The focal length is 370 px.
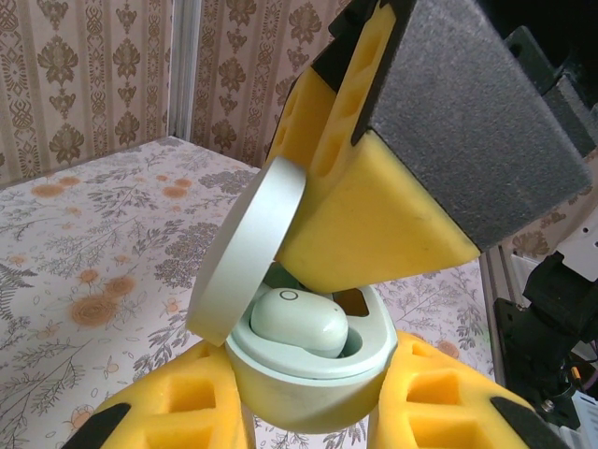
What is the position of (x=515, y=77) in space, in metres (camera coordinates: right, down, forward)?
(0.041, -0.028, 0.068)

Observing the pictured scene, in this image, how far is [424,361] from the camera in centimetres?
7.4

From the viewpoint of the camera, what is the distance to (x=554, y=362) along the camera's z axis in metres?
0.441

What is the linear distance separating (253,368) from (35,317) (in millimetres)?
387

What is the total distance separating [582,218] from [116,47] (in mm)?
911

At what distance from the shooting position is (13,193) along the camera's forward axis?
0.515 m

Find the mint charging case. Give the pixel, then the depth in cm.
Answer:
[308, 379], 6.8 cm

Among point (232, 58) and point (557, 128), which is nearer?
point (557, 128)

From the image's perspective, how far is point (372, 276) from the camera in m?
0.081

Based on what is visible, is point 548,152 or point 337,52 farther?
point 337,52

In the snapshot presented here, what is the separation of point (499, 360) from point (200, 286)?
493 mm

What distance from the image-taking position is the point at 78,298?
385 millimetres

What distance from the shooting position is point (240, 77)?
79.0 cm

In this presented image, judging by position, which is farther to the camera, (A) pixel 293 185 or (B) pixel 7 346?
(B) pixel 7 346

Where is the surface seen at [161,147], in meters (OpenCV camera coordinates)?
(-0.298, -0.164, 0.767)

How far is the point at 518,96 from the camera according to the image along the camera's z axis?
0.227ft

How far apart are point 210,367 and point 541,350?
1.640 feet

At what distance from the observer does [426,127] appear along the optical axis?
0.066 meters
